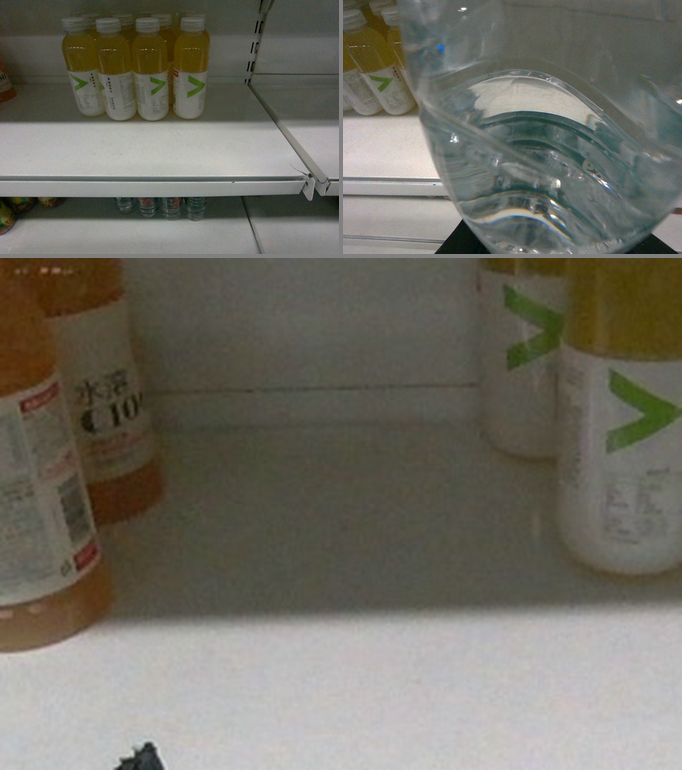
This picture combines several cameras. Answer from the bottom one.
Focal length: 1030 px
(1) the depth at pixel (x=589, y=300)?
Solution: 39 centimetres.
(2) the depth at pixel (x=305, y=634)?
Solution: 42 centimetres.
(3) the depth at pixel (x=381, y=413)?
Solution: 60 centimetres.
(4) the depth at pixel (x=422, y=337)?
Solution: 58 centimetres.
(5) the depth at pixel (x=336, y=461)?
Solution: 56 centimetres.
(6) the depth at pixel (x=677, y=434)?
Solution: 40 centimetres.
